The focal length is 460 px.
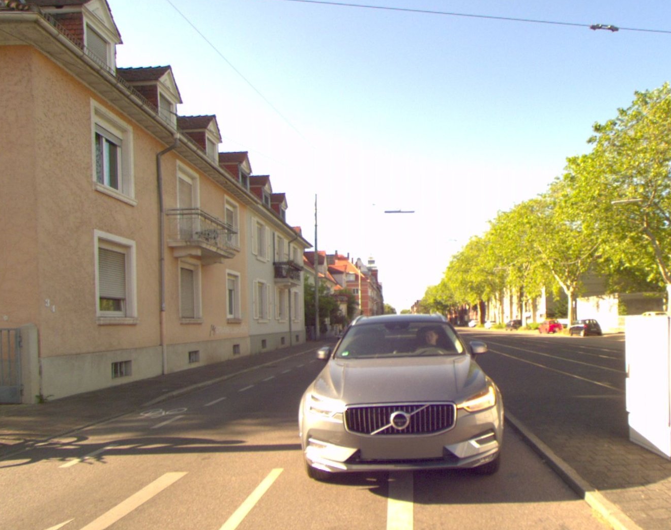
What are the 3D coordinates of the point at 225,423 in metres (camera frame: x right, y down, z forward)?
(-1.90, 2.81, 8.19)

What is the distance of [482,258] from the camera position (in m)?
70.9

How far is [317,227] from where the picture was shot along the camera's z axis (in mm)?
39999

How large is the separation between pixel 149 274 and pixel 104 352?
9.78 feet

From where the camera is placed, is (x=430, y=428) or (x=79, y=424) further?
(x=79, y=424)

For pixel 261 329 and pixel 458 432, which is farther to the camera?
pixel 261 329

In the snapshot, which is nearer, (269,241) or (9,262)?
(9,262)

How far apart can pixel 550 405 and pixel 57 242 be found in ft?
34.7

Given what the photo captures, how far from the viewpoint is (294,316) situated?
31.8m

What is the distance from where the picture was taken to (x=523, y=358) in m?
16.3

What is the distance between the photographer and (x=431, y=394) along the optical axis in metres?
3.93

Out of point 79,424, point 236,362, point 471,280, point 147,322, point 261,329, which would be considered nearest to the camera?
point 79,424

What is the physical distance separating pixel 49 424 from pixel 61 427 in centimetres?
32

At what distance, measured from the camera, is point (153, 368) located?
1403 centimetres

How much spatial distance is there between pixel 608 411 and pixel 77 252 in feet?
37.7

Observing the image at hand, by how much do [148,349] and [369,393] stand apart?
11.4m

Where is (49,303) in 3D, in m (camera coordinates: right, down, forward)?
(-5.84, 0.89, 10.50)

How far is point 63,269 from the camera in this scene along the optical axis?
1102 centimetres

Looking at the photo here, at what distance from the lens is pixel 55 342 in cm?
1052

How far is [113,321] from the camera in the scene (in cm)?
1286

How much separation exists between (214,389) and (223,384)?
955 millimetres

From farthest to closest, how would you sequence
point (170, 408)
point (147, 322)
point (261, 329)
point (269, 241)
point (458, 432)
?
point (269, 241) > point (261, 329) > point (147, 322) > point (170, 408) > point (458, 432)

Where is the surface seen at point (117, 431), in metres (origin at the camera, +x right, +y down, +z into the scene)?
(-3.62, 2.85, 8.09)
